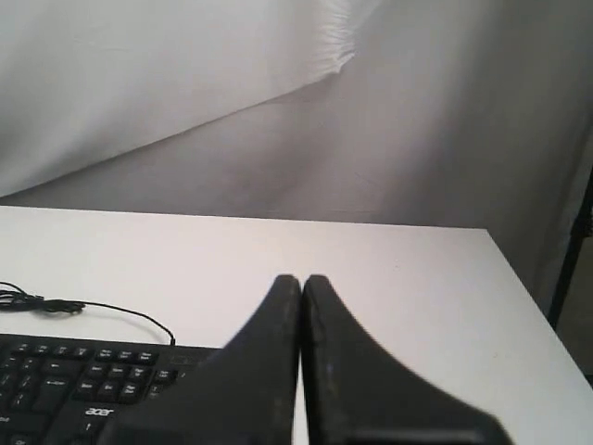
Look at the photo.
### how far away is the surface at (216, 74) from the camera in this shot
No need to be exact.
Around 0.83 m.

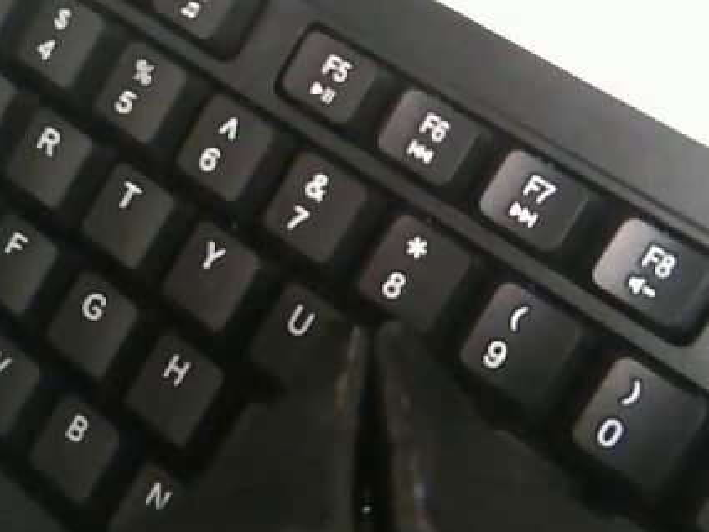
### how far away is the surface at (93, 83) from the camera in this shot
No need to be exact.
Around 0.15 m.

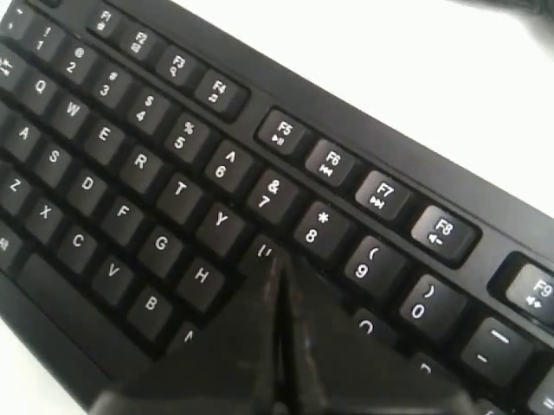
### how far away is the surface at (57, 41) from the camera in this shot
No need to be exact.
Around 0.17 m.

